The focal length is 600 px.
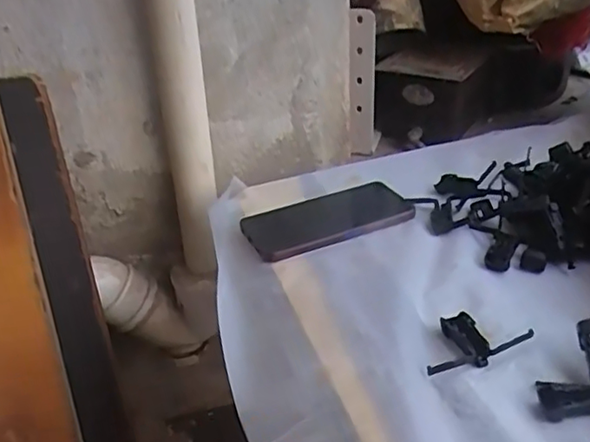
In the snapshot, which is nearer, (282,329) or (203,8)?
(282,329)

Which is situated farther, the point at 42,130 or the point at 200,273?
the point at 200,273

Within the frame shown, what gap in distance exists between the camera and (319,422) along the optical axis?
40.5cm

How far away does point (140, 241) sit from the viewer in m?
0.799

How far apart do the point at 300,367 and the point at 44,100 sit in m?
0.409

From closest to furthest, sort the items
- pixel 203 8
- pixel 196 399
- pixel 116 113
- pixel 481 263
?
pixel 481 263
pixel 203 8
pixel 116 113
pixel 196 399

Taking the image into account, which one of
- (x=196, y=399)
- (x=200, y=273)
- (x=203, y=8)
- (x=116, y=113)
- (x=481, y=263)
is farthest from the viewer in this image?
(x=196, y=399)

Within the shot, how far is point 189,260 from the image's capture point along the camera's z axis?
781mm

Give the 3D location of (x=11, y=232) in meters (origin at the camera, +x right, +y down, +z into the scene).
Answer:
(-0.295, 0.012, 0.647)

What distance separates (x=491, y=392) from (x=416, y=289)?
0.114 m

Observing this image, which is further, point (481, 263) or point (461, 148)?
point (461, 148)

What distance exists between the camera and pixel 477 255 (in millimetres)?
527

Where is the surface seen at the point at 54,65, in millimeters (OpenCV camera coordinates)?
(-264, -171, 679)

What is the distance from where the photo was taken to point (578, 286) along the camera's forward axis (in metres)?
0.492

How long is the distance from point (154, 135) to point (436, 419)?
489mm

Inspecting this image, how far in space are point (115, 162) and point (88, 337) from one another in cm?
21.6

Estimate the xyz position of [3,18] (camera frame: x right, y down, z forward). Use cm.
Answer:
(-30.0, -20.9, 64.2)

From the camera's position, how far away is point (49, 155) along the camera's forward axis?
2.138 ft

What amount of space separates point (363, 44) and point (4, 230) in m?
0.460

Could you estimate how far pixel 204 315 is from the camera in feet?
2.589

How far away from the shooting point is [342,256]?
0.549m

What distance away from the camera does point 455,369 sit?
0.414 metres

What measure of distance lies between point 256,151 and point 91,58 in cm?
21.6
